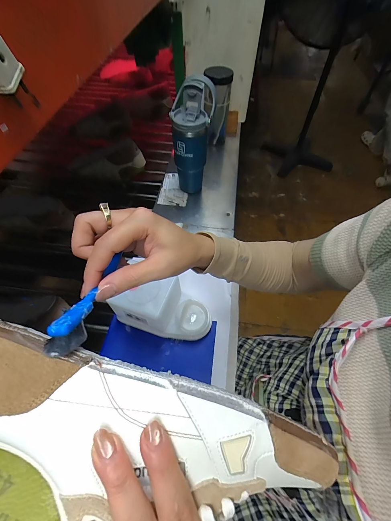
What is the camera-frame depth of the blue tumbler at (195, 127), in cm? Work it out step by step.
Opposite edges: (203, 75), (184, 192)
Real span parallel to the image plane ≈ 31.4 cm
Apparent span = √((203 - 184)² + (192 - 75)²) = 119 px
Focal length ≈ 240 px
Depth = focal length · real span / apparent span = 240 · 31.4 / 119 = 63.3 cm
